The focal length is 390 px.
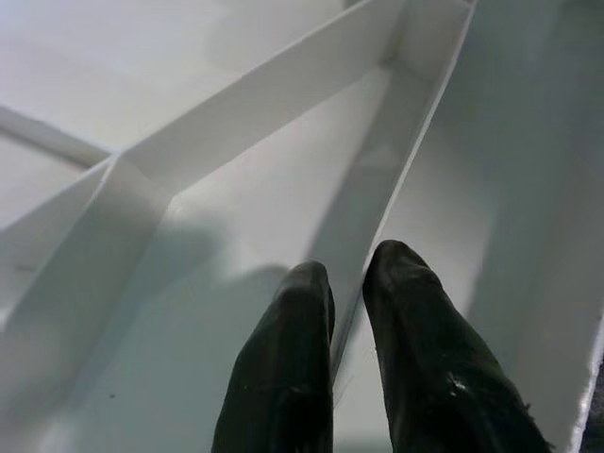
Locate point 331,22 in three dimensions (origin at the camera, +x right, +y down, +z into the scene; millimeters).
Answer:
(9, -74, 137)

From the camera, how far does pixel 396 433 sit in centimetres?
6.8

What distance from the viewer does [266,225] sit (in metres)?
0.14

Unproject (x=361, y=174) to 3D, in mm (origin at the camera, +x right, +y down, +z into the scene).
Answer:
(21, -21, 150)

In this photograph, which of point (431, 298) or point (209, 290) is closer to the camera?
point (431, 298)

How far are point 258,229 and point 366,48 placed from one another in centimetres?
8.6

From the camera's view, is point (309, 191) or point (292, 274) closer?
point (292, 274)

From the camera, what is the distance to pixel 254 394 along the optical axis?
6.0 centimetres

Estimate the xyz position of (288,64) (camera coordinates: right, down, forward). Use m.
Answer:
(-0.007, -0.059, 0.140)

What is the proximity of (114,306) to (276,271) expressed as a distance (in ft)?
0.19

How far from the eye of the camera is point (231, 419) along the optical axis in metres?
0.06

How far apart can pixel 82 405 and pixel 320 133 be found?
129mm

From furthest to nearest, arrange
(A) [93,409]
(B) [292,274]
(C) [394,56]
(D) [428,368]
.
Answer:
1. (C) [394,56]
2. (A) [93,409]
3. (B) [292,274]
4. (D) [428,368]

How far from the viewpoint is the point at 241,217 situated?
0.15 metres

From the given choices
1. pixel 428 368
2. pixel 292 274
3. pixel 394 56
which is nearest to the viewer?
pixel 428 368

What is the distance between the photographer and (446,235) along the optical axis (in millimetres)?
135

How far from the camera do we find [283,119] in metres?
0.16

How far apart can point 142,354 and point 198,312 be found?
0.02m

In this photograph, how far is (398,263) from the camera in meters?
0.09

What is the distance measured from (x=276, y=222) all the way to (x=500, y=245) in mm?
79

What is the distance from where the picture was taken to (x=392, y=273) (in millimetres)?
84

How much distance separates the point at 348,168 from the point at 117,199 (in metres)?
0.08
